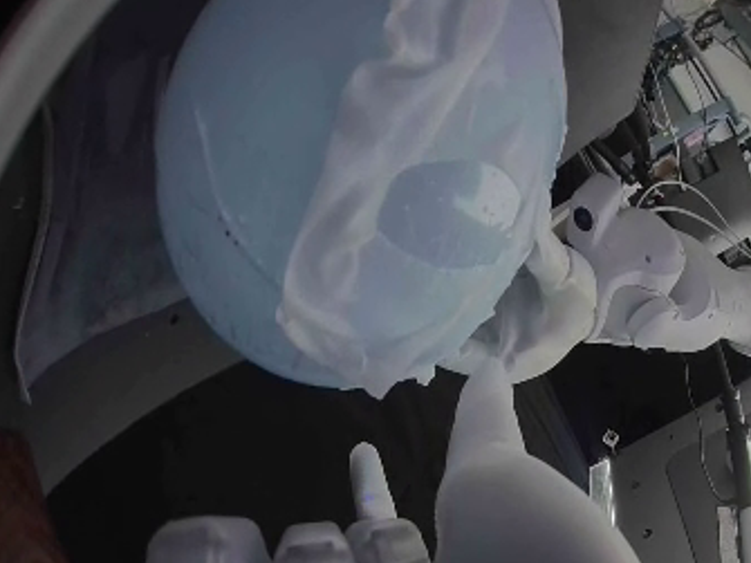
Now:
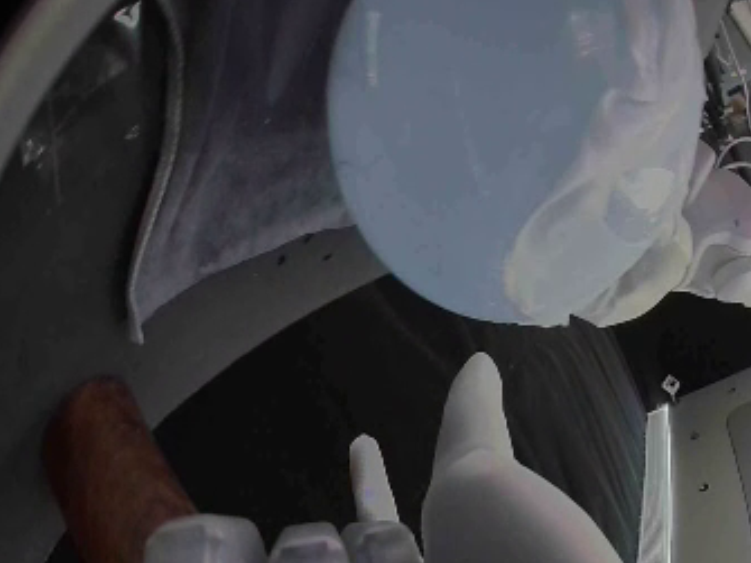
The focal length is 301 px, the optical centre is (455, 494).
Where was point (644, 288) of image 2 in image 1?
[548, 340]
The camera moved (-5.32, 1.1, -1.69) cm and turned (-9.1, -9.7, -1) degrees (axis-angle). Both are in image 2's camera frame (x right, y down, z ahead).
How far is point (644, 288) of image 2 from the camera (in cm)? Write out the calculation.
Match in image 1: (548, 340)
Lens distortion: too large to triangulate
Depth ≈ 21.7 cm
